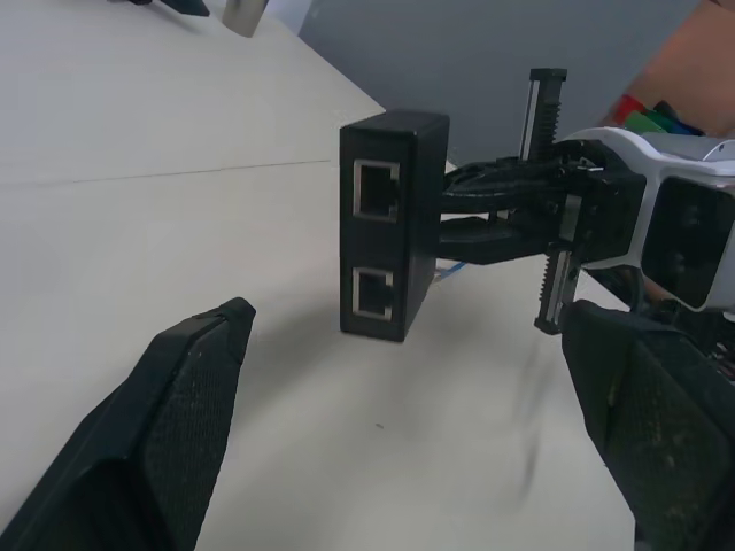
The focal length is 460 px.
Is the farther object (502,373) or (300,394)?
(502,373)

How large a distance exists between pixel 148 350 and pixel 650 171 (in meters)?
0.179

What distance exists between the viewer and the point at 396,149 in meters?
0.115

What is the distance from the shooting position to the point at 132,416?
0.060m

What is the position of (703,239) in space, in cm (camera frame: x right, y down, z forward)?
(11.2, -1.3, 15.0)

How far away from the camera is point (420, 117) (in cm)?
12.9

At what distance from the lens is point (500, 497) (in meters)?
0.251

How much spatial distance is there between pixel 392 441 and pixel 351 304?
0.434 feet

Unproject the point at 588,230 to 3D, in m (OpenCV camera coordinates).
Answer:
(0.085, -0.019, 0.175)

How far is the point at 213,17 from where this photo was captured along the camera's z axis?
59.9cm

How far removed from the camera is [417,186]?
12.1 centimetres

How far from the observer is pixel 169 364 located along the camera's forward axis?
0.068m

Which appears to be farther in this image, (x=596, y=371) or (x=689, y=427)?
(x=596, y=371)

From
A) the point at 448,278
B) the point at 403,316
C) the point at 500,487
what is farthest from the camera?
the point at 448,278

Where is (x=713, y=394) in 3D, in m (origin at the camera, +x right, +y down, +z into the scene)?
(0.047, 0.016, 0.062)

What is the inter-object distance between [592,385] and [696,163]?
0.124 meters

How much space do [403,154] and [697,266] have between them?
0.113m

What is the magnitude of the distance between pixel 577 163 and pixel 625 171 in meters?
0.018

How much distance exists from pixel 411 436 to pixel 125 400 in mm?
208

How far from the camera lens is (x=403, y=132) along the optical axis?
0.370 ft

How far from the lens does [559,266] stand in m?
0.189

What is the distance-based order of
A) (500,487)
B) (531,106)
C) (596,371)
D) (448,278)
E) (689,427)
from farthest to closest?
(448,278) → (500,487) → (531,106) → (596,371) → (689,427)
